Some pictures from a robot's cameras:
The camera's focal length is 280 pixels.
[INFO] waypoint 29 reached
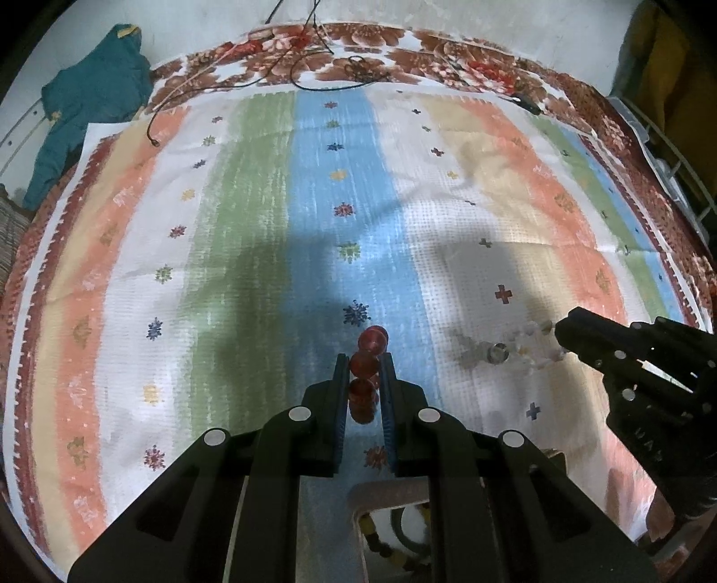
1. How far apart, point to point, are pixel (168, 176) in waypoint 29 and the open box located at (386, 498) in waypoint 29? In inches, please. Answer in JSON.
{"result_in": 16.8}
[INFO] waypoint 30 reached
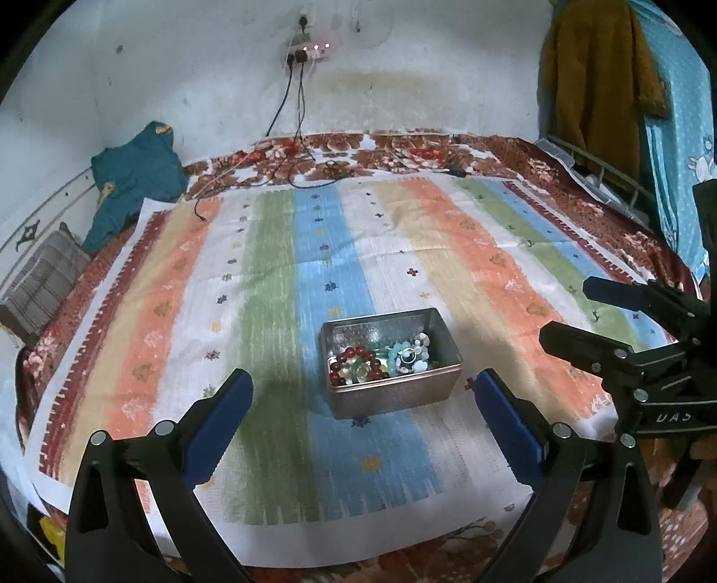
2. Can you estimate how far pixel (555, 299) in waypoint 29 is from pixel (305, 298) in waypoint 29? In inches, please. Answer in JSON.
{"result_in": 10.1}
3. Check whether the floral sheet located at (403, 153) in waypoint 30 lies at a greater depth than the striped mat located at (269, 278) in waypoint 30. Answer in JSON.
{"result": true}
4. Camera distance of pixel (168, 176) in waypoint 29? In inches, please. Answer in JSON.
{"result_in": 11.2}
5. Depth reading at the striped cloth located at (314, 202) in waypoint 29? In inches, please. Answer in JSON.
{"result_in": 10.9}
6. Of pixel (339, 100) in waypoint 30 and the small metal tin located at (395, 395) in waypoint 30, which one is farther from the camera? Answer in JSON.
{"result": "pixel (339, 100) in waypoint 30"}
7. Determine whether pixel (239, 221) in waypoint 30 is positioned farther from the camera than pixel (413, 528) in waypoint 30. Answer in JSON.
{"result": true}
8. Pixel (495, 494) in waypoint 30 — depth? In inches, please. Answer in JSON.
{"result_in": 7.8}
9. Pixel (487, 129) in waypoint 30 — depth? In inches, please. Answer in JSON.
{"result_in": 41.2}
